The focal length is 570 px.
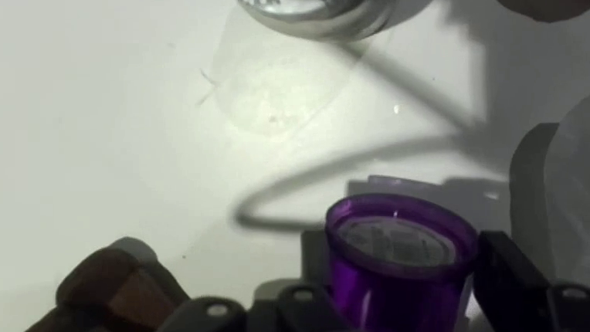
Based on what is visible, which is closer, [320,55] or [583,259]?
[583,259]

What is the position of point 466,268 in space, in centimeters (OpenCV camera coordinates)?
(4.8, 2.9, 15.9)

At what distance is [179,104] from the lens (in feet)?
0.725

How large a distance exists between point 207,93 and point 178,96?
12 mm

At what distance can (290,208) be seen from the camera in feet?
0.716

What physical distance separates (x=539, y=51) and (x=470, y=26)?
24 mm

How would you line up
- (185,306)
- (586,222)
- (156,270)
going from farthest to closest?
(156,270), (586,222), (185,306)

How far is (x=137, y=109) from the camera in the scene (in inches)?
8.86

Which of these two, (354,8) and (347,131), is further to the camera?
(347,131)

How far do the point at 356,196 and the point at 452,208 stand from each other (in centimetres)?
4.1

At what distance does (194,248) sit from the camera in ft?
0.754

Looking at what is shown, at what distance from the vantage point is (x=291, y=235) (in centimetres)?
22.0

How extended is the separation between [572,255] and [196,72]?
0.475 ft

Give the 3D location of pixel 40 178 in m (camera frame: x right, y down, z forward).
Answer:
(-0.107, 0.006, 0.240)

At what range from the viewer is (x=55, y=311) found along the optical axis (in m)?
0.203

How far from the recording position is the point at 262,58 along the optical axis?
21.1 cm

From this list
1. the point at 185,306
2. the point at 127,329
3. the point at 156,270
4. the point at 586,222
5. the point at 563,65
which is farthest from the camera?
the point at 156,270

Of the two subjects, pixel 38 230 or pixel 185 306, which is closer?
pixel 185 306

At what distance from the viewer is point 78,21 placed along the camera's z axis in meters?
0.224

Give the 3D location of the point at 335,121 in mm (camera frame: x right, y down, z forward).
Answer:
(15, -16, 209)

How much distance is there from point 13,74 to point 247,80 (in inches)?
3.91

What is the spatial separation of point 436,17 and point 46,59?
0.498 ft

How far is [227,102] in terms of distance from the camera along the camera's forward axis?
216mm
